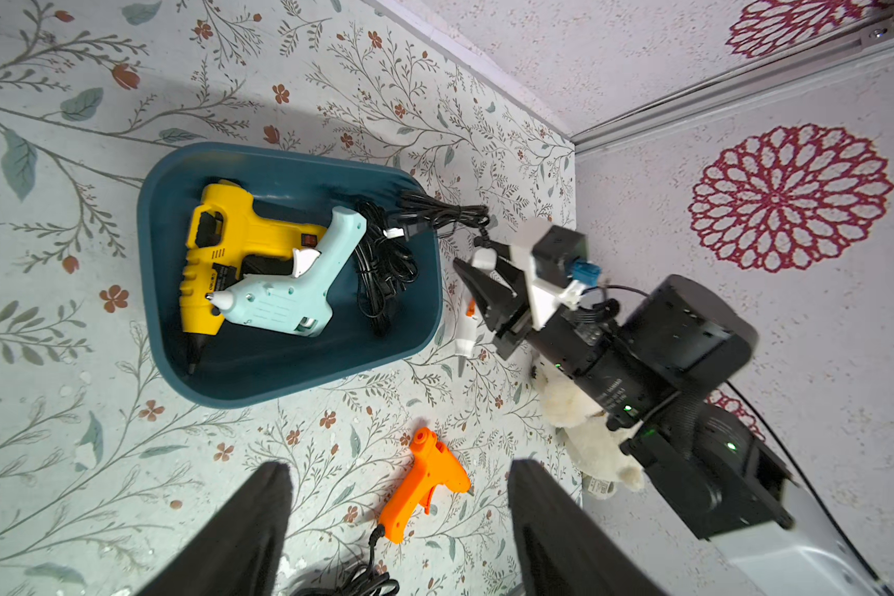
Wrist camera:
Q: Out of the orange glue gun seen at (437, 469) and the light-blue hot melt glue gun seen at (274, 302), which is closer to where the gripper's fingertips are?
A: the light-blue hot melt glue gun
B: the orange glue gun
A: A
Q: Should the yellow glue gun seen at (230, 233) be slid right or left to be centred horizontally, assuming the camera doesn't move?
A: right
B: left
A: A
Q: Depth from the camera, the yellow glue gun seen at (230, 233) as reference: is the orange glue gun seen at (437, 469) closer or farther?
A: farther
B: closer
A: A
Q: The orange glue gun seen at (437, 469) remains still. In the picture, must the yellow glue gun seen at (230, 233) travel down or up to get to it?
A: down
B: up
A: A
